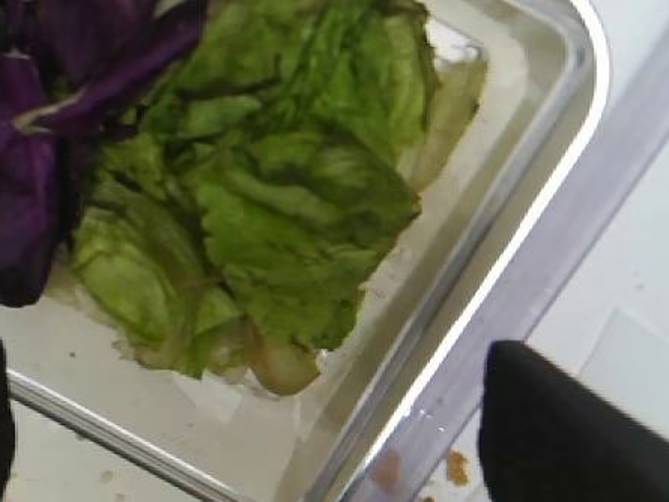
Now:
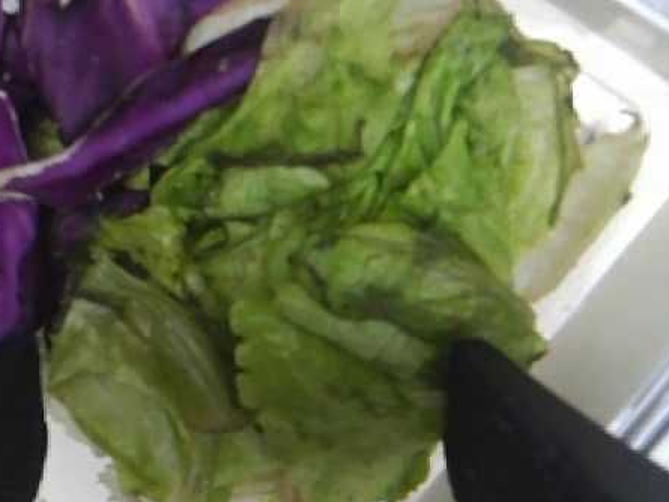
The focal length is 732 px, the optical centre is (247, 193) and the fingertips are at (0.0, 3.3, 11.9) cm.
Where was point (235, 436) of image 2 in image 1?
[208, 294]
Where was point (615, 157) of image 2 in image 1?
[466, 78]
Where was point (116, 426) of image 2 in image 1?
[122, 297]
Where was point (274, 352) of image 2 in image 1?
[228, 219]
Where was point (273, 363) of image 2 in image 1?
[228, 228]
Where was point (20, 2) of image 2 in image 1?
out of view
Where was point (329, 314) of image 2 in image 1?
[262, 183]
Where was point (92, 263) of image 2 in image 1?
[99, 182]
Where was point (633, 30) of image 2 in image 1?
out of view
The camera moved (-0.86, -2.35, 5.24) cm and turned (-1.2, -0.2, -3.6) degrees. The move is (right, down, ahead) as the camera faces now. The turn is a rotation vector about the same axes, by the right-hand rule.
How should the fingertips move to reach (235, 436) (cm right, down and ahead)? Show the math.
In image 1: (208, 294)
Lens distortion: small
Corrected for the turn = (208, 294) rotated by (1.2, 0.2, 3.6) degrees = (205, 276)
Shift in y = 276 - 436 = -160 px
Pixels from centre = 276 - 193 = 83 px
Depth = (focal length × move down - pixels from centre × move ahead) / shift = (732 × (-2.35) - 83 × 5.24) / (-160) = (-1720.2 - 434.92) / (-160) = -2155.12 / (-160) = 13.5 cm
Right of the camera = (x - centre x) × depth / focal length = (235 - 247) × 13.5 / 732 = -0.2 cm
Down from the camera = (y - centre y) × depth / focal length = (436 - 193) × 13.5 / 732 = 4.5 cm
Offset = (right, down, depth) - fingertips = (-0.2, 4.5, 13.5) - (0.0, 3.3, 11.9) = (-0.2, 1.2, 1.6) cm
Is that point where the fingertips would close? maybe
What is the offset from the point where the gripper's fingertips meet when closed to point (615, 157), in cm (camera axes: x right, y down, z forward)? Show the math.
In image 1: (466, 78)
Lens distortion: small
Corrected for the turn = (466, 78) rotated by (1.2, 0.2, 3.6) degrees = (477, 76)
Shift in x = 477 - 615 = -138 px
Pixels from centre = 477 - 247 = 230 px
Depth = (focal length × move right - pixels from centre × move ahead) / shift = (732 × (-0.86) - 230 × 5.24) / (-138) = (-629.52 - 1205.2) / (-138) = -1834.72 / (-138) = 13.3 cm
Right of the camera = (x - centre x) × depth / focal length = (615 - 247) × 13.3 / 732 = 6.7 cm
Down from the camera = (y - centre y) × depth / focal length = (157 - 193) × 13.3 / 732 = -0.7 cm
Offset = (right, down, depth) - fingertips = (6.7, -0.7, 13.3) - (0.0, 3.3, 11.9) = (6.7, -4.0, 1.4) cm
Is that point where the fingertips would close? no
